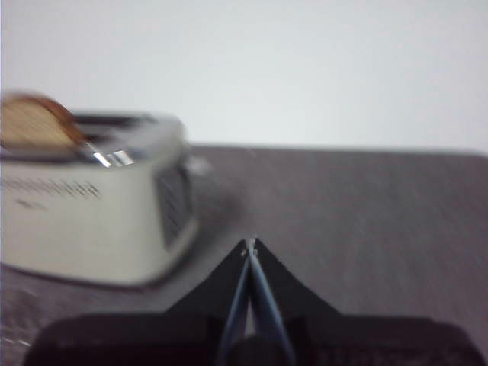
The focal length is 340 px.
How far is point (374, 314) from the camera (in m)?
0.365
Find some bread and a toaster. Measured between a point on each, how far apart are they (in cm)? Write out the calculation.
Bread: at (36, 122), depth ≈ 35.5 cm
Toaster: at (101, 213), depth ≈ 35.0 cm
Difference in the image plane ≈ 11.5 cm
Depth difference = 35.5 − 35.0 = 0.5 cm
Total distance = √(difference in the image plane² + depth difference²) = √(11.5² + 0.5²) = 11.5 cm
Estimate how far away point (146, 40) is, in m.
0.757
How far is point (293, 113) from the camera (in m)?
0.758
